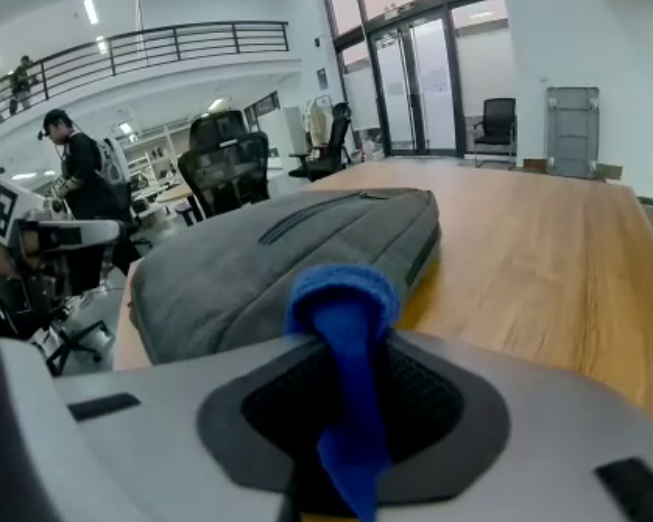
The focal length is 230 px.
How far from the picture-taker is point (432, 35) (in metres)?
2.462

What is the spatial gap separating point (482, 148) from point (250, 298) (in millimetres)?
4159

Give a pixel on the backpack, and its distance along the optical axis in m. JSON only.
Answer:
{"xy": [276, 259], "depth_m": 0.180}

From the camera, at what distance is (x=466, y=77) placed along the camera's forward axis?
2539mm

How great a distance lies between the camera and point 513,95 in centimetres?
219.2

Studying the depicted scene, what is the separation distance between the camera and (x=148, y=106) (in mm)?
4047

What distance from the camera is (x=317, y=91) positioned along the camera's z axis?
455.9 cm

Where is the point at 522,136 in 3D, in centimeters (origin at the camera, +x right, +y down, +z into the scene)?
(264.2, -157.4, 222.8)

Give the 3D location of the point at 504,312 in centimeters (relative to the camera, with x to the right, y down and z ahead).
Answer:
(20.1, 6.8, 23.2)

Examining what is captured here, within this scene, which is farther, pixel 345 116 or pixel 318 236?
pixel 345 116

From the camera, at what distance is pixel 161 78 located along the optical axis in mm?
3156

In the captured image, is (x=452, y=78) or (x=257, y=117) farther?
(x=257, y=117)

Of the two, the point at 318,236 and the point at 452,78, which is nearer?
the point at 318,236

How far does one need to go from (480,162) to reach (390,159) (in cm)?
179.6

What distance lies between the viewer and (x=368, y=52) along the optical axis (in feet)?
11.166

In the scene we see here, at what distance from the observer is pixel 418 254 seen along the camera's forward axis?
0.241 meters

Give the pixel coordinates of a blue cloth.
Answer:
(345, 352)

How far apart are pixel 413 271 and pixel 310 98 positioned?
604.3 centimetres

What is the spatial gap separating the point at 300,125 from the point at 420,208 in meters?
6.333
